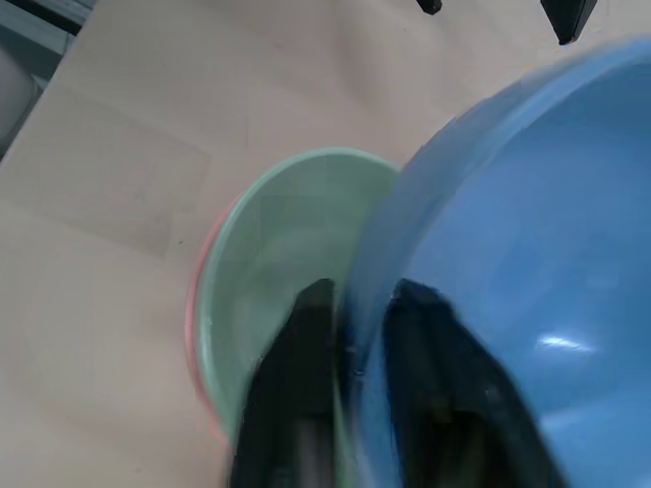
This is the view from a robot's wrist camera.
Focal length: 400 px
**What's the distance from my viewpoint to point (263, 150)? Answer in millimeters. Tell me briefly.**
Around 219 mm.

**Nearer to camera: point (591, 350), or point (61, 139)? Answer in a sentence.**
Point (591, 350) is closer to the camera.

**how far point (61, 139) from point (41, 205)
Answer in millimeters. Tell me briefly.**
Best guess: 30 mm.

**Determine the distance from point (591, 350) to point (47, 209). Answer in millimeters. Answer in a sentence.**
It's about 220 mm.

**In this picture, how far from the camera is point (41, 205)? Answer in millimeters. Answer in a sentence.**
It's 167 mm away.

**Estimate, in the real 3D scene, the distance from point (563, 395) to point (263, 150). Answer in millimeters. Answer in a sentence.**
It's about 175 mm.

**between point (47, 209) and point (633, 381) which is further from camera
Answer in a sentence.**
That's point (47, 209).

